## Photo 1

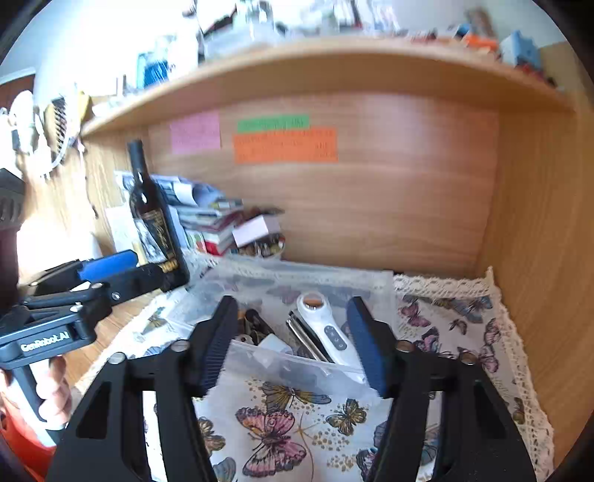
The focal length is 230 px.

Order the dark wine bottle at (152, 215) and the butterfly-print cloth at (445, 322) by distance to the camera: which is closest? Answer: the butterfly-print cloth
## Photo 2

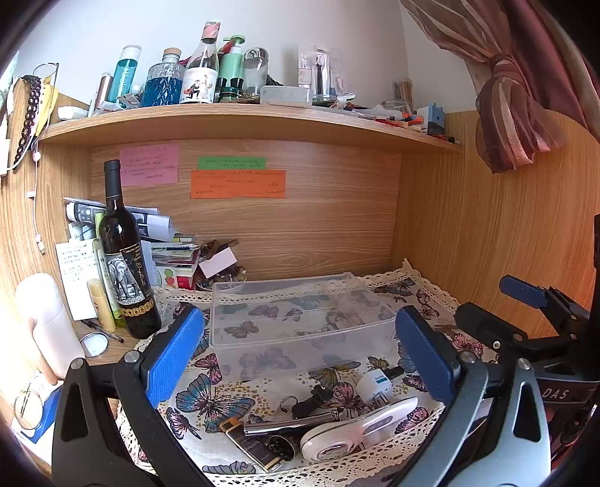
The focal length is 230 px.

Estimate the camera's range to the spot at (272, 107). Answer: about 245 mm
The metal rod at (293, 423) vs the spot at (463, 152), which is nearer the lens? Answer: the metal rod at (293, 423)
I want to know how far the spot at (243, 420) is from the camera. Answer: about 197 mm
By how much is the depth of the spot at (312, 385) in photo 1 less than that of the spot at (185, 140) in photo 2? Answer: 190 mm
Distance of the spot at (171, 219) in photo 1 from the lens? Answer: about 379 mm
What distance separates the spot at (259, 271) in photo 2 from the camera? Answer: about 535 mm
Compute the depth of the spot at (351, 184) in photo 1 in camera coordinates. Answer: about 395 mm
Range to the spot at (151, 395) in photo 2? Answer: about 52 mm
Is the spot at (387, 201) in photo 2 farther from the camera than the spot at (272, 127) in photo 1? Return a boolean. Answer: true
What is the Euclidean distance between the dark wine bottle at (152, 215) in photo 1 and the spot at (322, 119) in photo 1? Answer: about 333 mm
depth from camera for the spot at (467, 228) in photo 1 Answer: about 347 mm
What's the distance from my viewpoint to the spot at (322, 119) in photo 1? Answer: about 354 mm
